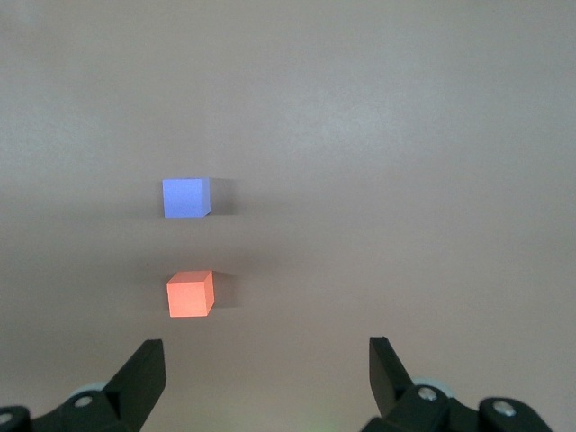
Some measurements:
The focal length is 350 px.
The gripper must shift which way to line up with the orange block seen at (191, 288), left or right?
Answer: left
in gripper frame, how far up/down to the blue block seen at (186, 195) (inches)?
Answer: up: 1.9 in
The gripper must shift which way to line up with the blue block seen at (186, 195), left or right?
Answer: left
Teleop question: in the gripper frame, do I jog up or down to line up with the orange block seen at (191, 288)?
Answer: down
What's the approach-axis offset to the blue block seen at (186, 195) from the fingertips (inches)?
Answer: 15.2 in
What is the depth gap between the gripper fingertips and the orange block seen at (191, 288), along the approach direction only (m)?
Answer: 0.395 m
